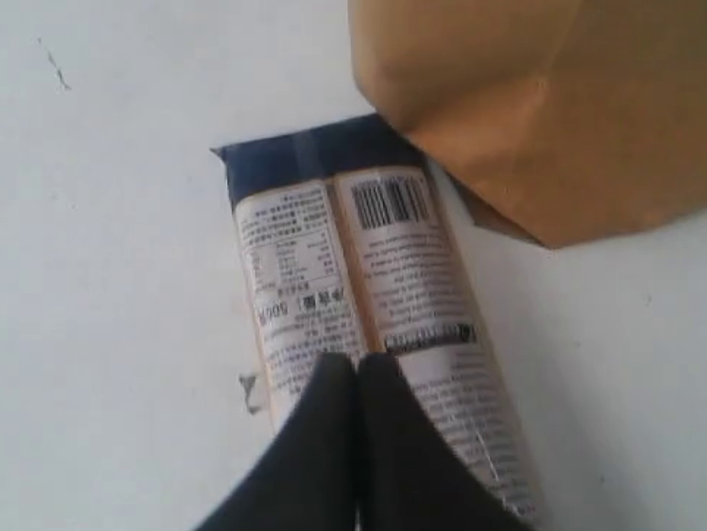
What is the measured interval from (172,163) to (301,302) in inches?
4.49

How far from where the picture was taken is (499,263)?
32.8cm

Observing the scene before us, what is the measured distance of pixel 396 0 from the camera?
8.55 inches

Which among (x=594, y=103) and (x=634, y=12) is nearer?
(x=634, y=12)

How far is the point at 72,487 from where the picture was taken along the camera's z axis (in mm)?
298

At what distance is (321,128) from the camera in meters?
0.328

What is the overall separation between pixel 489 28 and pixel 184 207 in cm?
18.9

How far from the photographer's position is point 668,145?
26.6 centimetres

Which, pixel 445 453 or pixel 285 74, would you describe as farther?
pixel 285 74

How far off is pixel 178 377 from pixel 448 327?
0.117m

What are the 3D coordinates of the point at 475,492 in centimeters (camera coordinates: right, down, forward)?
(1.3, 2.4, 8.0)

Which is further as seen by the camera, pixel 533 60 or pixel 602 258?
pixel 602 258

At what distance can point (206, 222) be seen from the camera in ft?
1.124

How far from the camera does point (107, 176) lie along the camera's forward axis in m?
0.356

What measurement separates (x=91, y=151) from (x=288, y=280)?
13.9 centimetres

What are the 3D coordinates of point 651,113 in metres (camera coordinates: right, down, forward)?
(0.102, -0.052, 0.246)

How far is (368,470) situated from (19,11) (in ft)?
1.341

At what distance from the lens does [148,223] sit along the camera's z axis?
0.344 m

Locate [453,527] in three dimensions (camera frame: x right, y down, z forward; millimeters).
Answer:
(10, 25, 72)

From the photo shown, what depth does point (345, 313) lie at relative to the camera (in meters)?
0.294

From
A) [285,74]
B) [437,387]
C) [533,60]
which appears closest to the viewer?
[533,60]

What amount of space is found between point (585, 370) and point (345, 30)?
0.216m

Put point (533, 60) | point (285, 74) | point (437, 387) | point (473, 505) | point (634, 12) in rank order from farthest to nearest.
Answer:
point (285, 74)
point (437, 387)
point (533, 60)
point (634, 12)
point (473, 505)
